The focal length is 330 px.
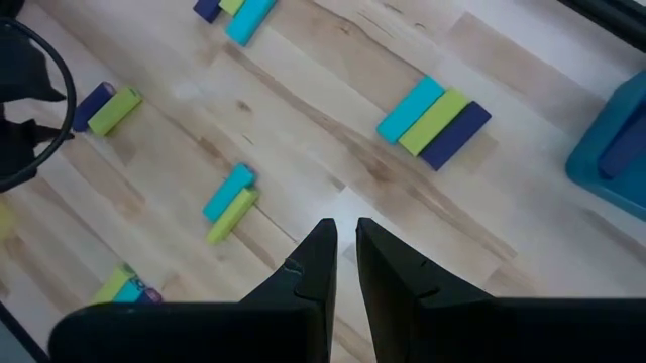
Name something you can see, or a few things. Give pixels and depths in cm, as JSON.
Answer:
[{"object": "blue tray", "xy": [587, 164], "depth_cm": 26.8}]

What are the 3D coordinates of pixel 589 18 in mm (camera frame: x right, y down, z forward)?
(256, -152, 310)

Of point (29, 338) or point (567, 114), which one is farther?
point (29, 338)

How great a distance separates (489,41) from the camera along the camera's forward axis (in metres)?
0.332

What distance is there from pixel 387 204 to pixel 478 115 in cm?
12.7

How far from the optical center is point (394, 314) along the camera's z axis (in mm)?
73

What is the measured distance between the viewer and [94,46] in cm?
43.9

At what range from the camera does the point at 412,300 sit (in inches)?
2.47

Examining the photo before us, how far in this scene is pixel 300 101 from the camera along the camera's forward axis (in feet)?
1.232

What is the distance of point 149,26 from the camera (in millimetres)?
420

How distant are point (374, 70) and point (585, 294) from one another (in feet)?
1.005

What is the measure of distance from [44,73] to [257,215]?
0.253m

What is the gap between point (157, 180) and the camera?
0.417 meters

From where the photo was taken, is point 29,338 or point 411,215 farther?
point 29,338

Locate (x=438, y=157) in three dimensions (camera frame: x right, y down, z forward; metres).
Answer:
(0.118, -0.021, 0.330)

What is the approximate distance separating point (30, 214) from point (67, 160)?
0.327 ft

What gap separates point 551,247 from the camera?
32.0 centimetres
